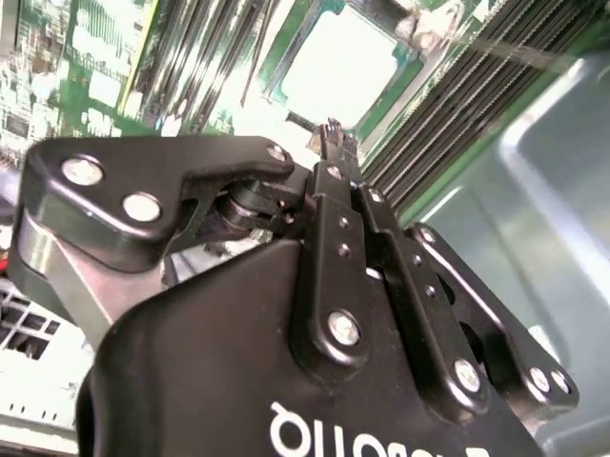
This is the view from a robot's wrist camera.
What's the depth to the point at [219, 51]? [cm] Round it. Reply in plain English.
The distance between the lens and the point at [219, 51] is 17 centimetres.
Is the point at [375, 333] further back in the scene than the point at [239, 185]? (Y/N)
N
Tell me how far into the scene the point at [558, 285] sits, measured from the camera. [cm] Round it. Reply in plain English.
From the look of it, the point at [558, 285] is 14 centimetres from the camera.
